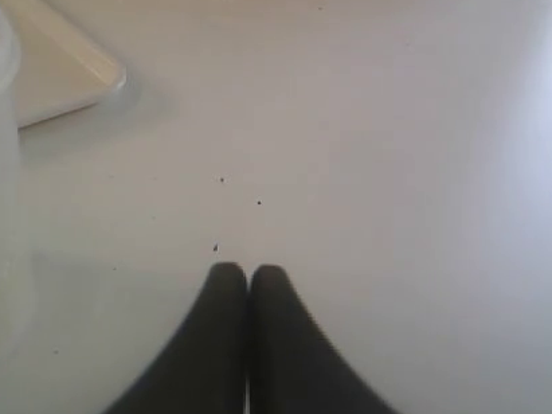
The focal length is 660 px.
* **the spot at pixel (x=128, y=296) distance from viewpoint:** 0.325m
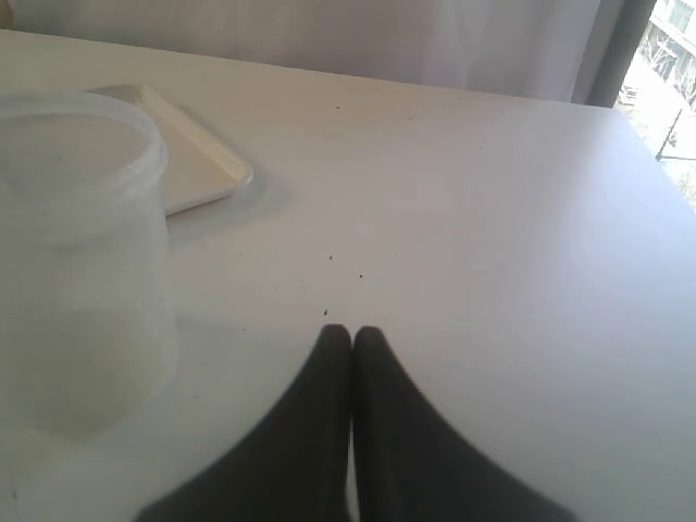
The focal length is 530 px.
* **the spot at pixel (x=622, y=440) distance from viewpoint:** 0.257m
